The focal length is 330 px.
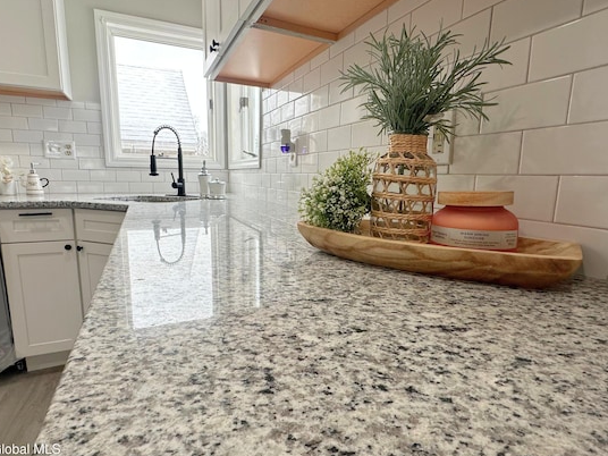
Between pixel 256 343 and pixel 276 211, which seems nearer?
pixel 256 343

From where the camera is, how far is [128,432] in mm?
209

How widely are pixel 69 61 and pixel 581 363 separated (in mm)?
2999

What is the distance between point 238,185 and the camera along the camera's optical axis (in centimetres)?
255

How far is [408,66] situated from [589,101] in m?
0.31

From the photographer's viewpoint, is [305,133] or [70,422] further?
[305,133]

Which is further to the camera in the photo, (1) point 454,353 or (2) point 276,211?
(2) point 276,211

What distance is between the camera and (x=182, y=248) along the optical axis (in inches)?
29.2

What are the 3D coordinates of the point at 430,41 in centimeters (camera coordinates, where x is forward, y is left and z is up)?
(82, -32, 47)

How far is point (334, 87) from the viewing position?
1.23 meters

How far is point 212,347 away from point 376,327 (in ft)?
0.59

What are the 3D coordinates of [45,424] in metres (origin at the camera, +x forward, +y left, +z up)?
(0.21, 0.17, -0.13)

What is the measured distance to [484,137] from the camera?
71 centimetres

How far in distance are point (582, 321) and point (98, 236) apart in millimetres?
2061

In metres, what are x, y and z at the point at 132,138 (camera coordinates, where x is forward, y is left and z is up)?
(2.51, 1.31, 0.68)

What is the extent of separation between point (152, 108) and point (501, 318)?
9.14ft

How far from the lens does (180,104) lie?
105 inches

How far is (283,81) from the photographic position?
1688 mm

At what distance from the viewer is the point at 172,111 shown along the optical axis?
264 centimetres

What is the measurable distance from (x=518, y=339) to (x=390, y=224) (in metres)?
0.34

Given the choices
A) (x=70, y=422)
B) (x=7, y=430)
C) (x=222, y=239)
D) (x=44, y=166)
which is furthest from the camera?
(x=44, y=166)

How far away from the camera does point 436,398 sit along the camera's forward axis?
25cm

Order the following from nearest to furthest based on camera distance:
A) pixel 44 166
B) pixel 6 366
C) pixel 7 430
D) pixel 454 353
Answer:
pixel 454 353 < pixel 7 430 < pixel 6 366 < pixel 44 166
